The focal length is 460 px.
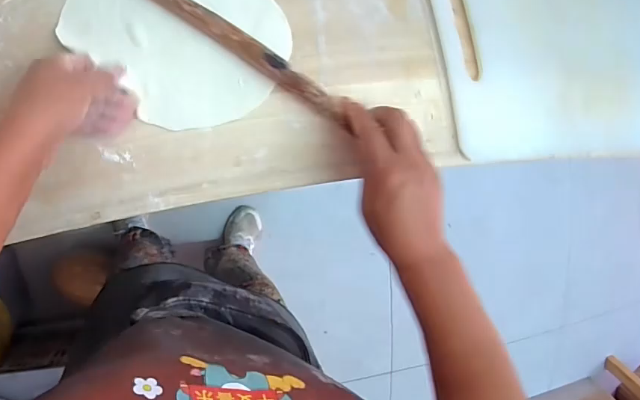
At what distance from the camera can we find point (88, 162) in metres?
0.407

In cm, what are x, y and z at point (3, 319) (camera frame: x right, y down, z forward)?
(-78.4, 28.0, 92.1)

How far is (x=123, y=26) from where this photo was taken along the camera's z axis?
0.398 metres

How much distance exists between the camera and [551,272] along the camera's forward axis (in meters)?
1.482

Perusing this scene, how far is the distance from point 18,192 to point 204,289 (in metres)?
0.245

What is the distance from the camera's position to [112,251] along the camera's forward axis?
1.018 metres

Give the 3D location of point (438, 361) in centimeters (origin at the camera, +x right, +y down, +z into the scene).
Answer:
(11.4, 13.5, 38.8)

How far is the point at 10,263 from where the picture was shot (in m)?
1.084

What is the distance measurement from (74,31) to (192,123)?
0.152 meters

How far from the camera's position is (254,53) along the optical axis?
41.6 centimetres

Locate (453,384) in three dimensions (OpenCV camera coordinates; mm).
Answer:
(127, 151, 374)

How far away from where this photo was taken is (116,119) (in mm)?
396

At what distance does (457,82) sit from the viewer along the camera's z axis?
0.488m

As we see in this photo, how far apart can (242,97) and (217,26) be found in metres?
0.074

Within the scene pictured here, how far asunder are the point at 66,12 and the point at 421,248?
397 mm

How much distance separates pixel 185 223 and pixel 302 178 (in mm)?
757

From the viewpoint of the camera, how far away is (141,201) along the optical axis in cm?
42.6
